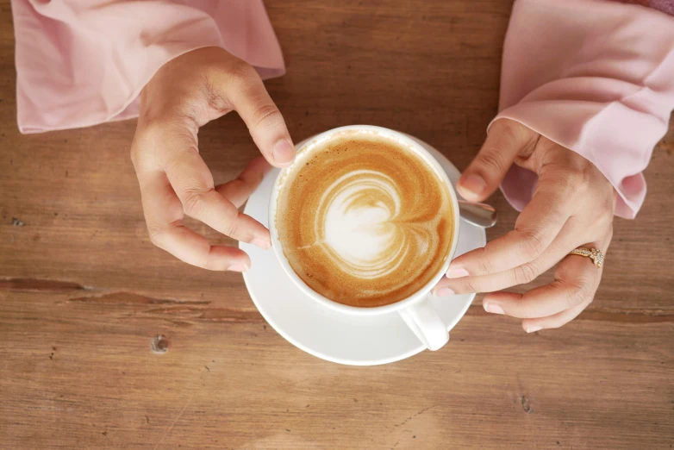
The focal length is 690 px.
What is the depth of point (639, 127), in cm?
37.9
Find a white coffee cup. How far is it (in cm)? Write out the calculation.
Position in the image: (407, 306)
Edges: (321, 134), (433, 349)
Span in pixels = √((433 - 321)² + (349 - 134)²) = 242 px
Actual span ≈ 12.8 cm
Distance = focal length · actual span / span in pixels = 690 · 12.8 / 242 = 36.5 cm
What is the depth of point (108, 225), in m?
0.433
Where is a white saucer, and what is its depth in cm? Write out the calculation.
Position in the image: (336, 324)
Edges: (248, 290), (465, 310)
Span in pixels = √((465 - 248)² + (310 - 290)²) = 218 px
Actual span ≈ 12.5 cm
Distance = focal length · actual span / span in pixels = 690 · 12.5 / 218 = 39.6 cm
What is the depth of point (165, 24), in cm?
38.5
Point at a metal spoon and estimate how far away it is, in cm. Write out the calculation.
Position in the image: (477, 214)
Edges: (458, 206), (496, 221)
Span in pixels = √((496 - 458)² + (221 - 206)²) = 41 px
Actual span ≈ 2.3 cm
Distance = focal length · actual span / span in pixels = 690 · 2.3 / 41 = 38.7 cm
